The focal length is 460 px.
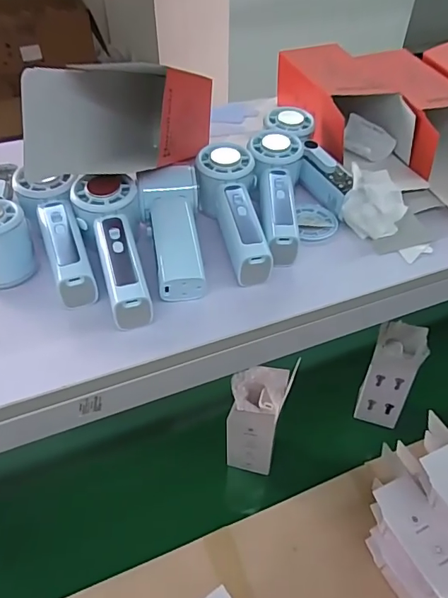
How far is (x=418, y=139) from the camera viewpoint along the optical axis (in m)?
0.500

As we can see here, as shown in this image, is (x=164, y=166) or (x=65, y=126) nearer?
(x=65, y=126)

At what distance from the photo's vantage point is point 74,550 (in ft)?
2.914

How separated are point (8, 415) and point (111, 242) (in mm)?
155

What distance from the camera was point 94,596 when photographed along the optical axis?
640 mm

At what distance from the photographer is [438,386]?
1.076 m

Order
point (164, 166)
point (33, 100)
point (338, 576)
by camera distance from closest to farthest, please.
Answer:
point (33, 100) → point (164, 166) → point (338, 576)

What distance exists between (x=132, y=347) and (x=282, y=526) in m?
0.471

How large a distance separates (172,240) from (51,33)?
243.5 centimetres

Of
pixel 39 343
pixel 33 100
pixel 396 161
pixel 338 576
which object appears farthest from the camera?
pixel 338 576

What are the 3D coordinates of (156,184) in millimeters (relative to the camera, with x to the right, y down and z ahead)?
(-64, -109, 436)

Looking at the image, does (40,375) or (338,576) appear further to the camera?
(338,576)

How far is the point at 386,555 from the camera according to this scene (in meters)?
0.619

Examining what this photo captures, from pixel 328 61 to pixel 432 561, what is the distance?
62.2cm

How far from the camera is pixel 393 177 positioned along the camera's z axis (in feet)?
1.634

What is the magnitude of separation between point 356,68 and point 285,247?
0.282 metres

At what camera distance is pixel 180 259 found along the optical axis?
0.396 meters

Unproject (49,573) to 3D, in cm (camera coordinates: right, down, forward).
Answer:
(-33.0, 52.1, 86.8)

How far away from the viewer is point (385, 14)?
1.431m

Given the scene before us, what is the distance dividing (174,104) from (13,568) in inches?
33.62

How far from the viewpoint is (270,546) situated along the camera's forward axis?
0.678 metres

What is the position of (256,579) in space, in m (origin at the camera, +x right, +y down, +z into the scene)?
(0.047, 0.404, 0.658)
